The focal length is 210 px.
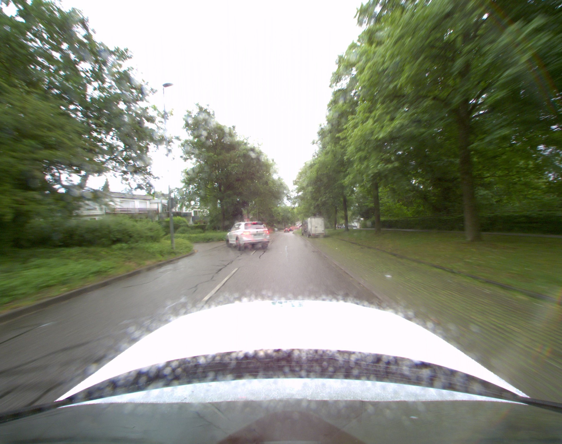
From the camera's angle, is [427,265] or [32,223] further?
[32,223]

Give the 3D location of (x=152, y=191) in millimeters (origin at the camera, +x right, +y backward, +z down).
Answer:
(-9886, -15649, -2184)

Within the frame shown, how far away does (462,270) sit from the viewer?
17.3ft

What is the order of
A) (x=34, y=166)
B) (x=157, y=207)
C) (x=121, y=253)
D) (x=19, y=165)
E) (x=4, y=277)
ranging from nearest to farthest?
1. (x=4, y=277)
2. (x=19, y=165)
3. (x=34, y=166)
4. (x=121, y=253)
5. (x=157, y=207)

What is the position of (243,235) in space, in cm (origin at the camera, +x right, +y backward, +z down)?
(-230, -1156, 79)

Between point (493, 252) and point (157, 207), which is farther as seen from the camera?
point (157, 207)

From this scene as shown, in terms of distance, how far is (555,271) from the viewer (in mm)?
4296

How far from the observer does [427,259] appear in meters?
6.68

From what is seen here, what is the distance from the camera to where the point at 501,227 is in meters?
11.9

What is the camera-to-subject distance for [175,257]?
33.4 ft

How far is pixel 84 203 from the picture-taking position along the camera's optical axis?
7595 mm

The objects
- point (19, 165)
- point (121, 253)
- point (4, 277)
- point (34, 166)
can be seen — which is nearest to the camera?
point (4, 277)

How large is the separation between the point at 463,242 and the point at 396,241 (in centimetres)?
310

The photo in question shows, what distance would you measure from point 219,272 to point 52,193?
651 cm

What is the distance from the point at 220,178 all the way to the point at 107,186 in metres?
19.3

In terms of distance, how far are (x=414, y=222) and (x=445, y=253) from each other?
39.1 feet

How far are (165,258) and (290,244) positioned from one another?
26.9 ft

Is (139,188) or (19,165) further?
(139,188)

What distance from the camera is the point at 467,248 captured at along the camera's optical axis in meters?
7.06

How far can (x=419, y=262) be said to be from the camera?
686 centimetres

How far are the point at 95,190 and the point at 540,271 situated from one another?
12575 millimetres

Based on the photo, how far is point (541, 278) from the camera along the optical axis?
167 inches

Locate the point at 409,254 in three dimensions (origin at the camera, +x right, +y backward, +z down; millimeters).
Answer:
(4588, -7732, 1233)
